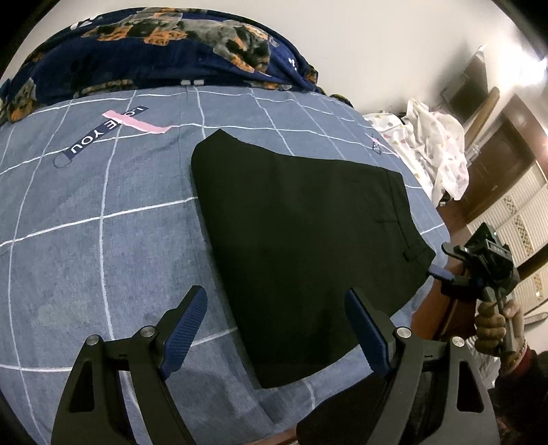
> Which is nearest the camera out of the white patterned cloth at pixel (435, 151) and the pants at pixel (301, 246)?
the pants
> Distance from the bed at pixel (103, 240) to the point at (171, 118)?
about 193 millimetres
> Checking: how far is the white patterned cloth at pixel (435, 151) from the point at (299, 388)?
about 1098 millimetres
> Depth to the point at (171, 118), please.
about 236 millimetres
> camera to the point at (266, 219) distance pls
about 191 millimetres
